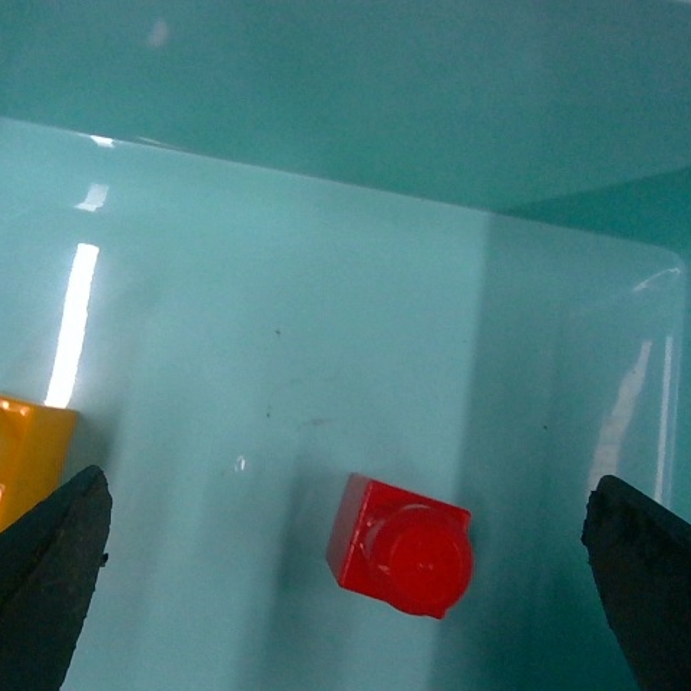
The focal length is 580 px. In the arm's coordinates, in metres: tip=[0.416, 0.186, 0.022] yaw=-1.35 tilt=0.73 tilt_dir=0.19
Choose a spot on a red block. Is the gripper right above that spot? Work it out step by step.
Red block: at (403, 546)
Going straight down, the gripper lands at: (311, 485)
Offset right in the image ~ 0.020 m
Offset up in the image ~ -0.014 m
Image right, in the arm's axes = (cos(yaw), sin(yaw)) = (cos(-1.35), sin(-1.35)) = (0.219, -0.976)
Image up, in the arm's axes = (-sin(yaw), cos(yaw)) = (0.976, 0.219)
Move = offset right * image right + offset up * image up = 0.020 * (0.219, -0.976) + (-0.014) * (0.976, 0.219) = (-0.009, -0.023) m
Target = tip + move = (0.416, 0.186) + (-0.009, -0.023) = (0.407, 0.163) m
Length of the move = sqrt((-0.009)**2 + (-0.023)**2) = 0.025 m
Lined up (within 0.02 m)? 0.025 >= 0.02, so no
